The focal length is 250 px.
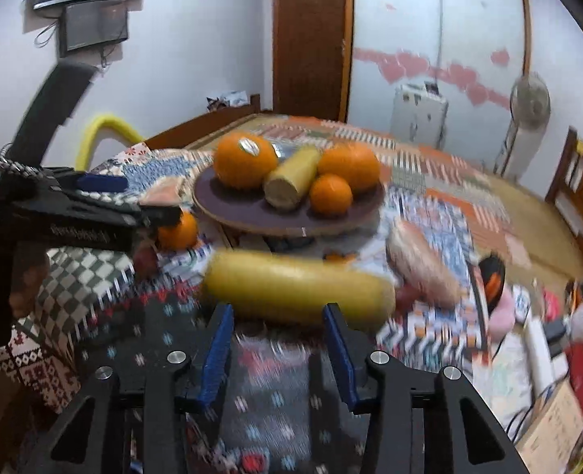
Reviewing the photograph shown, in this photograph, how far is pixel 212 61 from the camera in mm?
1614

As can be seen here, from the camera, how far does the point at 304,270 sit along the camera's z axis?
133 mm

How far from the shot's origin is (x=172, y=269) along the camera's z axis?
177 millimetres

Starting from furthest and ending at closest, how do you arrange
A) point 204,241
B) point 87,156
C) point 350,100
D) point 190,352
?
point 350,100 → point 87,156 → point 204,241 → point 190,352

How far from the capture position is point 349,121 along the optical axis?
1.964m

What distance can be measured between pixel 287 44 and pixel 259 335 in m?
2.959

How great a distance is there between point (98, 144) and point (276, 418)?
1.474 metres

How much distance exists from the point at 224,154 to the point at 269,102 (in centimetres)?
288.2

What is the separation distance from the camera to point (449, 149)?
1.704 m

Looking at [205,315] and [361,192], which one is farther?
[361,192]

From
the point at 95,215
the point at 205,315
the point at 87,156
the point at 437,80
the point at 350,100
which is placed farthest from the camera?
the point at 350,100

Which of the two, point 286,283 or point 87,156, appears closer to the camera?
point 286,283

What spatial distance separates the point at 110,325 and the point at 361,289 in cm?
16.2

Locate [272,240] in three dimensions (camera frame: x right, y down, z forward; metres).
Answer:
(-0.016, 0.003, 0.208)

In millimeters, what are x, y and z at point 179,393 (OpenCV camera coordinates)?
(-32, 46, 58)

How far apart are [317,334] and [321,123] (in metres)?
1.256

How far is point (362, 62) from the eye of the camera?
5.265 feet

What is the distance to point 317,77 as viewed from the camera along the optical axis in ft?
7.520

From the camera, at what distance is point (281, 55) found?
2.254 metres

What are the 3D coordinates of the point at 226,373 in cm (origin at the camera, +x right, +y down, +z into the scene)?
(-3.4, 7.3, 11.8)

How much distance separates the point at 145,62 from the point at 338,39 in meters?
1.877

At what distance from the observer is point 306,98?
2486 mm

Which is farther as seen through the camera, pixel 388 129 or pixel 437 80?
pixel 388 129
